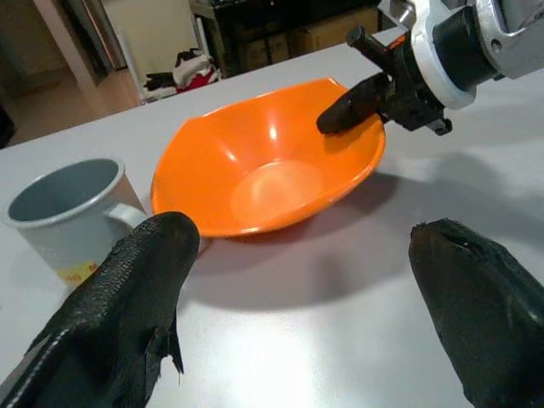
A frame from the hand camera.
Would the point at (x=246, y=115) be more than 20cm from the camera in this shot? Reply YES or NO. YES
